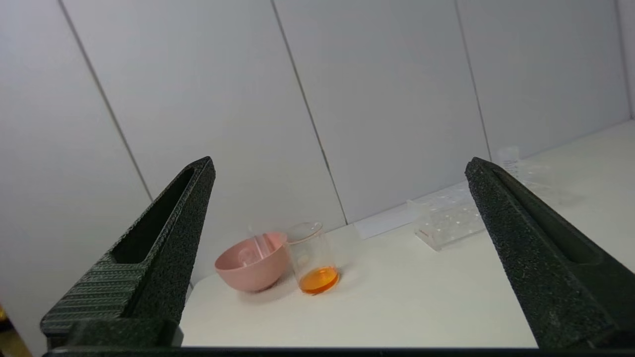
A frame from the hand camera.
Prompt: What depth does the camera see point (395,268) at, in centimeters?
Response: 51.0 cm

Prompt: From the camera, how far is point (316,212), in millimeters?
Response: 782 mm

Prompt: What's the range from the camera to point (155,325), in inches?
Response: 2.4 in

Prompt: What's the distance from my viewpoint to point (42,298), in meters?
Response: 0.729 m

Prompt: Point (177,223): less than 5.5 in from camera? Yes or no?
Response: Yes

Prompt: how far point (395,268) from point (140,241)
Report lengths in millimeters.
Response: 481 mm

